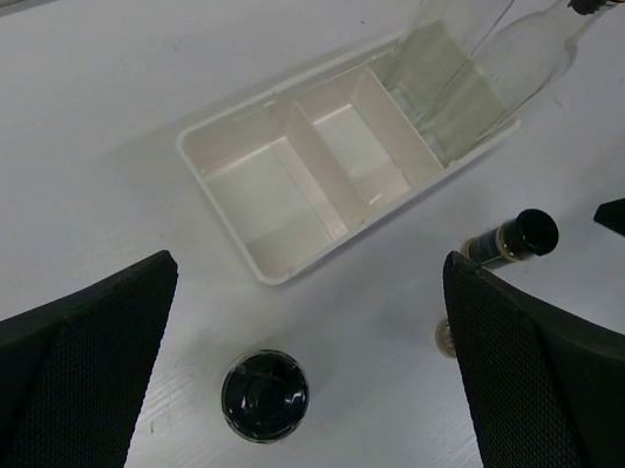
How much is the width of the black jar?
Answer: 5.6 cm
How far does the camera sit from the black jar?
Answer: 28.5 cm
